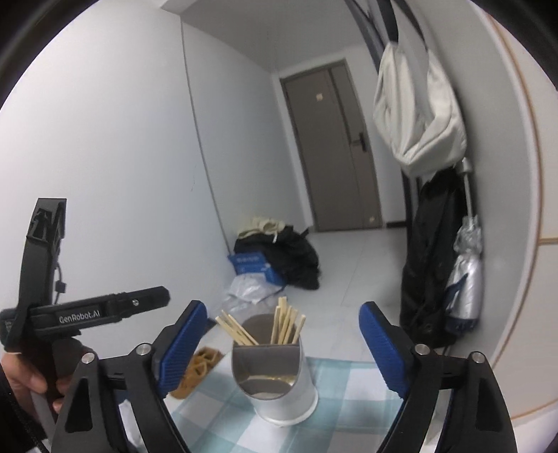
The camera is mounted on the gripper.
Query: At what distance from the camera does point column 422, row 258 appear?
Result: About 36.5 centimetres
Query: Checking: how far is the table at column 335, row 374 from my camera right now?
Result: About 34.0 centimetres
Query: In terms of distance to the camera, which is greater: point column 168, row 359 or point column 328, row 287?
Result: Point column 328, row 287
Query: Is point column 338, row 255 farther from the camera than point column 156, row 212?
Result: Yes
Query: Would you say point column 269, row 289 or point column 252, row 374 is farther from the camera?
Result: Point column 269, row 289
Query: distance the table at column 335, row 374 and point column 328, row 287
Result: About 112.4 centimetres
